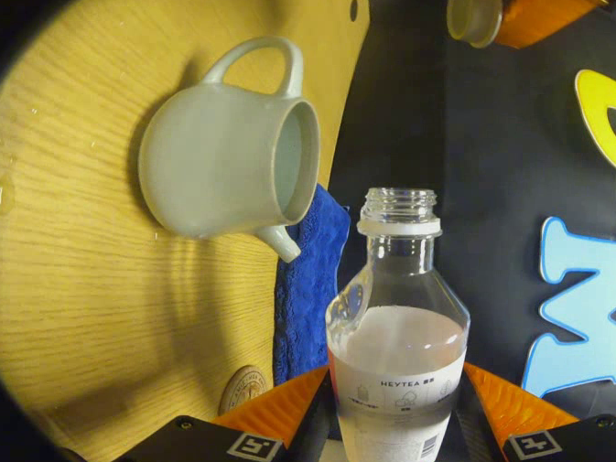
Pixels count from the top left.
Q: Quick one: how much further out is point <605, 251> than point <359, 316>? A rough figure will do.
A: Roughly 20 centimetres
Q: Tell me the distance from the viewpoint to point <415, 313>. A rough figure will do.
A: Roughly 9 centimetres
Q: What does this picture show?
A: A gripper with orange fingers holds a clear plastic bottle of liquid near a pale spouted pot on a wooden table, with a blue cloth nearby.
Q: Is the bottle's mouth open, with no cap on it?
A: Yes, the bottle has no cap on.
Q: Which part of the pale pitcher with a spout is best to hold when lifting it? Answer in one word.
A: Handle
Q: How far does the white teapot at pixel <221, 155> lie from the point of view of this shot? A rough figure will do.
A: Roughly 11 centimetres
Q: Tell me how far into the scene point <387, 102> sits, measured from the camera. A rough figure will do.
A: Roughly 44 centimetres
